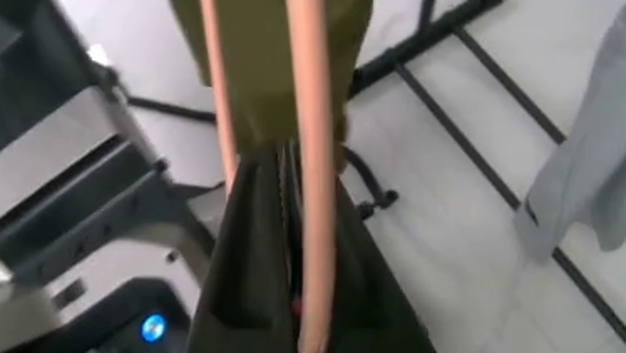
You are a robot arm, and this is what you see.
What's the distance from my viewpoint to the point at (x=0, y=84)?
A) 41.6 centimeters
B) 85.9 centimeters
A
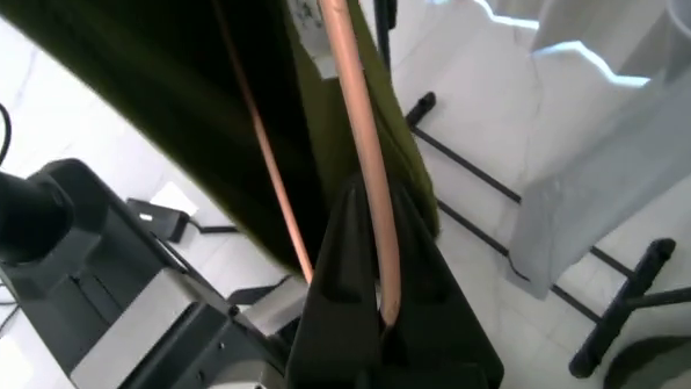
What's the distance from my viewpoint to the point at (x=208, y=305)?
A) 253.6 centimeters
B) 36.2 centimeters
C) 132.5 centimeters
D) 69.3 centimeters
B
